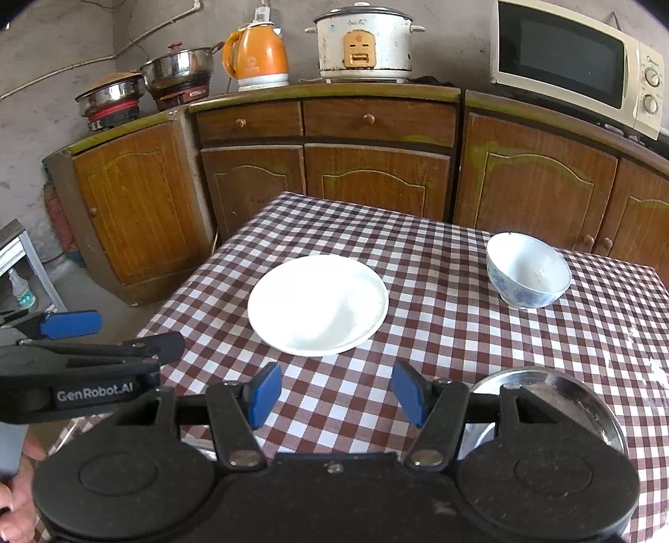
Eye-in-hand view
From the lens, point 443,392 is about 86 mm away.
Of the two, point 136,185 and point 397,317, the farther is point 136,185.
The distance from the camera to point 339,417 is 283 mm.
